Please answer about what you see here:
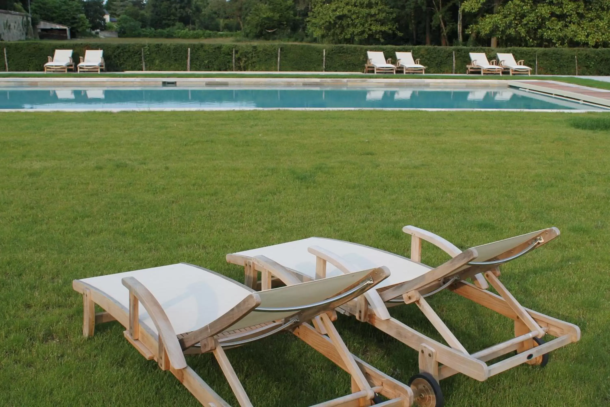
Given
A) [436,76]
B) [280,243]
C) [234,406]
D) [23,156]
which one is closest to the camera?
[234,406]

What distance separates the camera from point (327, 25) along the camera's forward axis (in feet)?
97.5

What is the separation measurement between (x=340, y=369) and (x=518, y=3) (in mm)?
26866

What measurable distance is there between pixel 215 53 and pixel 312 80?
578cm

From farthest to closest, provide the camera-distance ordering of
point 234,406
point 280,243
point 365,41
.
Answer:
point 365,41 → point 280,243 → point 234,406

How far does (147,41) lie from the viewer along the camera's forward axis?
172ft

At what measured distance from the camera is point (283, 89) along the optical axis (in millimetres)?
19312

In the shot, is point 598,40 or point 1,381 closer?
point 1,381

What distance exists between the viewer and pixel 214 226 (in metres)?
4.80

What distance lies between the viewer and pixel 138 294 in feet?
8.10

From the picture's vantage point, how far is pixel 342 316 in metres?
3.40

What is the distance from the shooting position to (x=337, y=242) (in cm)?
372

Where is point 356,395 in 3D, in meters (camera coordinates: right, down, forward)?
(0.20, 0.74, 2.30)

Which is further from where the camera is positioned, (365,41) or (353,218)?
(365,41)

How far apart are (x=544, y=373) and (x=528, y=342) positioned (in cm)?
19

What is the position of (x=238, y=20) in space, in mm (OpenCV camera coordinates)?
(-7101, -19386, 63406)

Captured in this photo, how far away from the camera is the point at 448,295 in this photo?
12.2ft

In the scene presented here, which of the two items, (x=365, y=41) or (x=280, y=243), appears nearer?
(x=280, y=243)

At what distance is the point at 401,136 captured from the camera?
8875 mm

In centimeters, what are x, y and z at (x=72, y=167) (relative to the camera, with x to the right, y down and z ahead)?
(-256, -39, 658)

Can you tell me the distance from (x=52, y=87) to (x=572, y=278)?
1814cm

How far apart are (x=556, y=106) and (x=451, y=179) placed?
987cm

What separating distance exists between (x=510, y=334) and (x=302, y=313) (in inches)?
54.7
